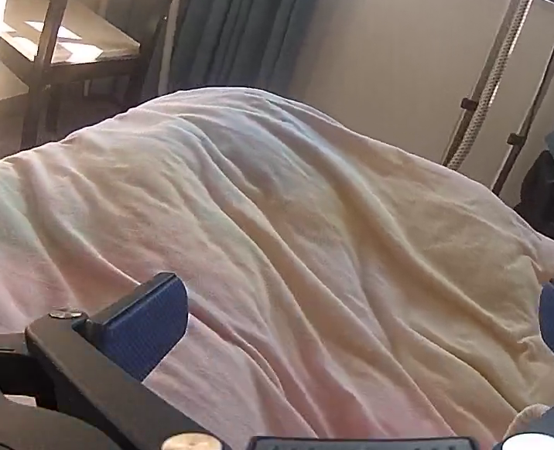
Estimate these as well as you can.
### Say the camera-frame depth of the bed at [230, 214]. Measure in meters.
Estimated at 0.412 m.

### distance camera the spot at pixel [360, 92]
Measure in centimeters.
174.5 cm.

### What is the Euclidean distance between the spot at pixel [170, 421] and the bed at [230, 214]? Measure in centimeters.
Around 34.0 cm.

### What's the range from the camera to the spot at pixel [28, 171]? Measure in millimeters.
397 mm.

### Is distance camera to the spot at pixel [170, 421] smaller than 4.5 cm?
no

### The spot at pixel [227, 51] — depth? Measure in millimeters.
1793 mm, roughly.

